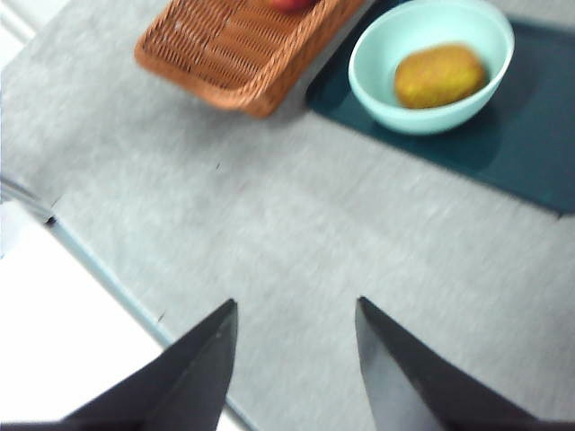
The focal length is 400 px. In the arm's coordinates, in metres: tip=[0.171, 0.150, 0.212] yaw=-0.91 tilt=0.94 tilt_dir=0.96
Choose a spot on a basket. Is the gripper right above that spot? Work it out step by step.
Basket: pixel (238, 53)
Going straight down, the gripper lands at: (396, 385)
Error right in the picture ≈ -0.132 m
Error up in the picture ≈ 0.352 m
Picture right, in the arm's axes = (cos(yaw), sin(yaw)) = (cos(-0.91), sin(-0.91)) = (0.614, -0.790)
Picture up, in the arm's axes = (-sin(yaw), cos(yaw)) = (0.790, 0.614)
Move = error right · picture right + error up · picture up = -0.132 · (0.614, -0.790) + 0.352 · (0.790, 0.614) = (0.197, 0.320) m
Goal = tip + move = (0.171, 0.150) + (0.197, 0.320) = (0.368, 0.470) m
Distance to move = √(0.197² + 0.320²) = 0.376 m
Lined up (within 0.02 m)? 0.376 ≥ 0.02, so no
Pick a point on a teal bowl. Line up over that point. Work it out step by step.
Teal bowl: pixel (420, 24)
Going straight down, the gripper lands at: (396, 385)
Error right in the picture ≈ 0.060 m
Error up in the picture ≈ 0.284 m
Picture right, in the arm's axes = (cos(yaw), sin(yaw)) = (cos(-0.91), sin(-0.91)) = (0.614, -0.790)
Picture up, in the arm's axes = (-sin(yaw), cos(yaw)) = (0.790, 0.614)
Move = error right · picture right + error up · picture up = 0.060 · (0.614, -0.790) + 0.284 · (0.790, 0.614) = (0.261, 0.127) m
Goal = tip + move = (0.171, 0.150) + (0.261, 0.127) = (0.432, 0.277) m
Distance to move = √(0.261² + 0.127²) = 0.290 m
Already lined up (within 0.02 m)? 0.290 ≥ 0.02, so no
